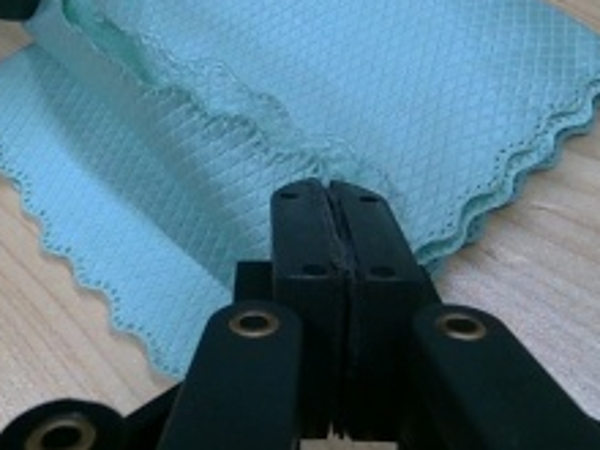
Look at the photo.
the spot at pixel (375, 290) camera range: 7.5 centimeters
distance the spot at pixel (375, 290) to the spot at pixel (320, 118): 5.9 centimeters
the spot at pixel (110, 39) distance to camera: 12.7 centimeters
the spot at pixel (214, 72) camera distance: 12.8 centimeters
the spot at pixel (320, 118) camera depth: 12.6 centimeters
